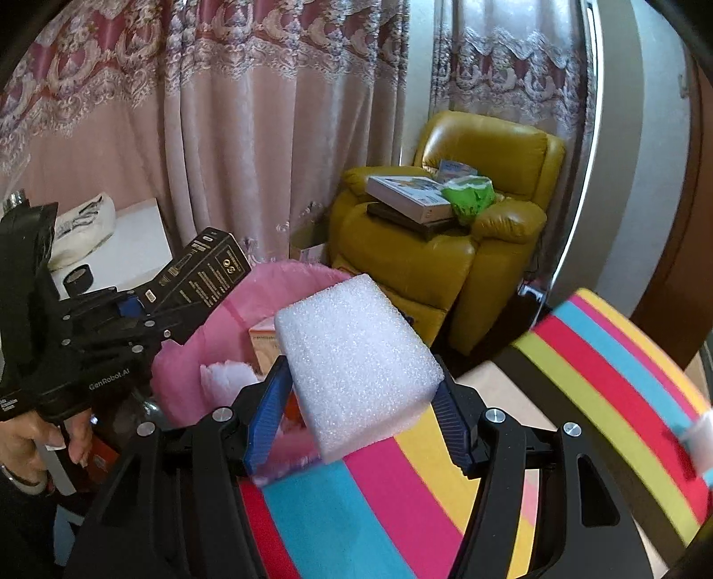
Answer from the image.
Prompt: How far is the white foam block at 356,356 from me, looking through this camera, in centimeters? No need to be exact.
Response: 10 centimeters

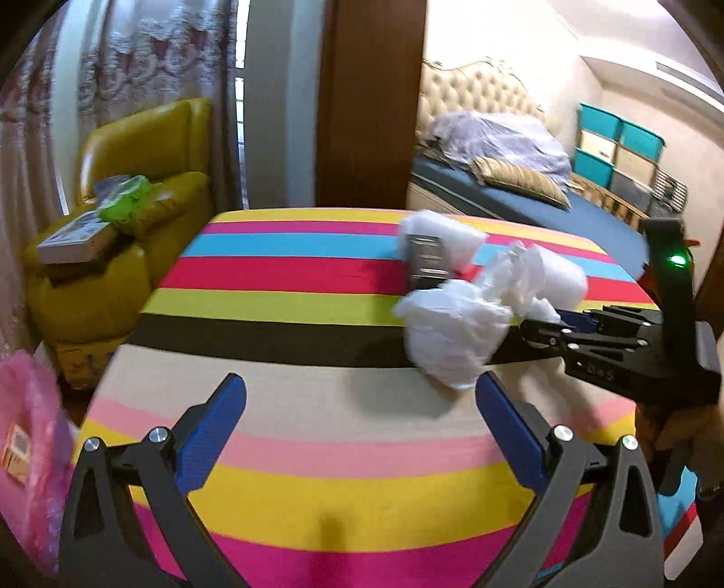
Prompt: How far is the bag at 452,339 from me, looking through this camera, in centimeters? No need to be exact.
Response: 17 centimeters

